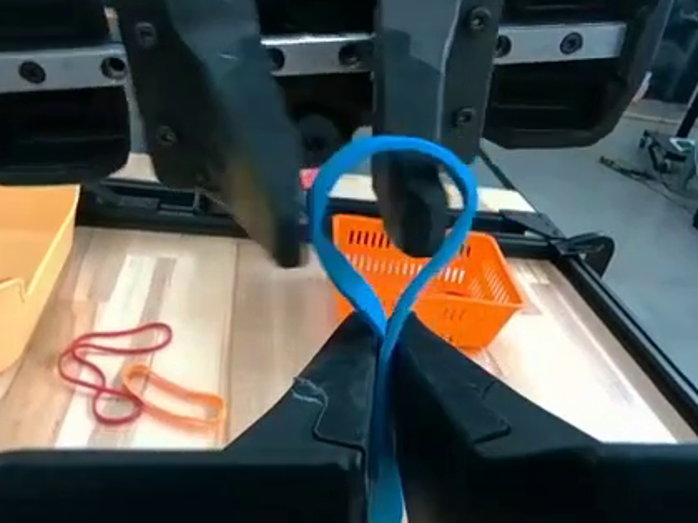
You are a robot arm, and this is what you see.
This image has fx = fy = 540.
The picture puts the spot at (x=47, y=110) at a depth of 145 mm.
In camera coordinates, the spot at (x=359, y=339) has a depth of 90 mm.
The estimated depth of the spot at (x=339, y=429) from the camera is 62 mm.
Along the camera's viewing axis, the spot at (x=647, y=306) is 2178 mm out.
